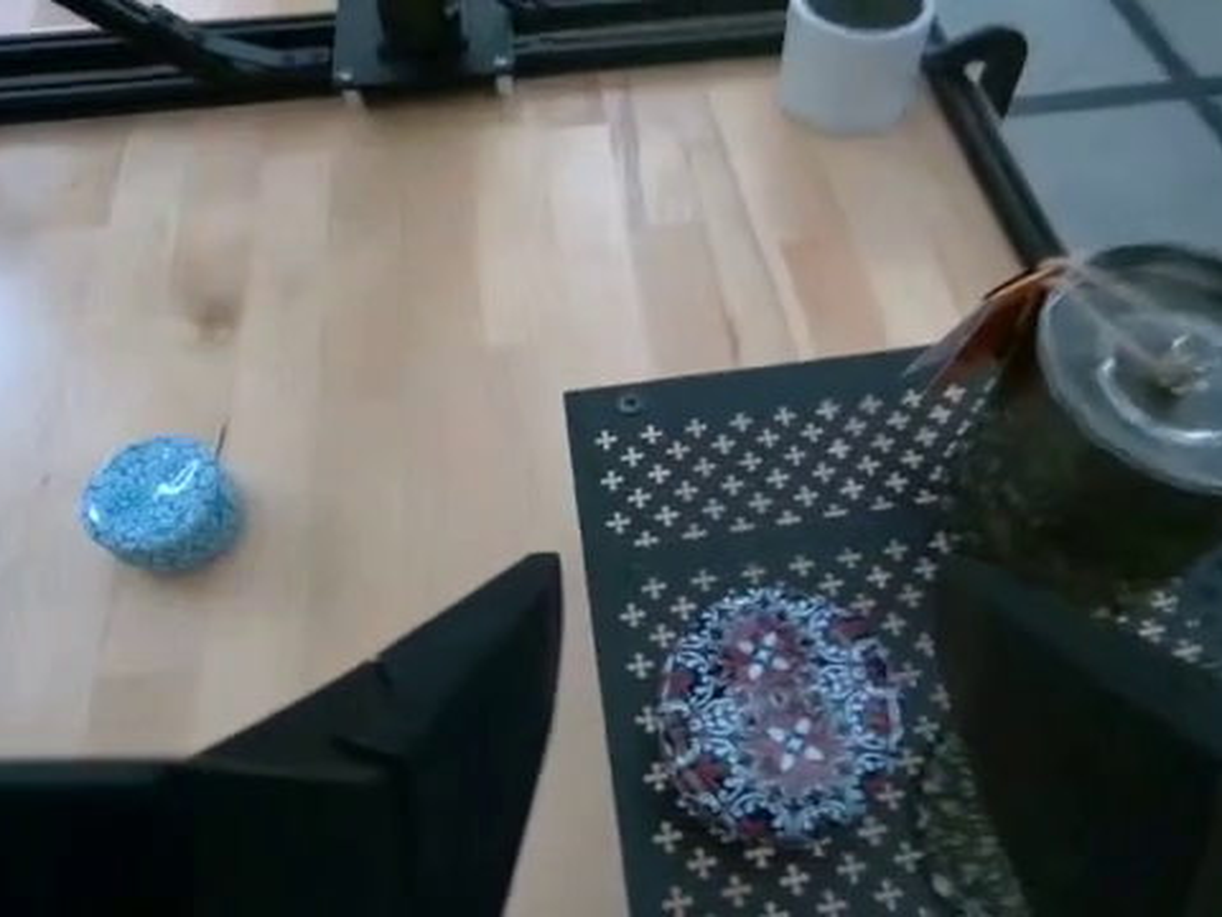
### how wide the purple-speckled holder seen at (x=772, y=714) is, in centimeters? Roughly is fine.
6 centimeters

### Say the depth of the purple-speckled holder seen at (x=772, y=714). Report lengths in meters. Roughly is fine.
0.20 meters

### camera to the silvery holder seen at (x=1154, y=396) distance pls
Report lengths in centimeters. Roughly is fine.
20 centimeters

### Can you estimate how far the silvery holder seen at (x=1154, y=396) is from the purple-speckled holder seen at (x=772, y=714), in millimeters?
122 millimeters

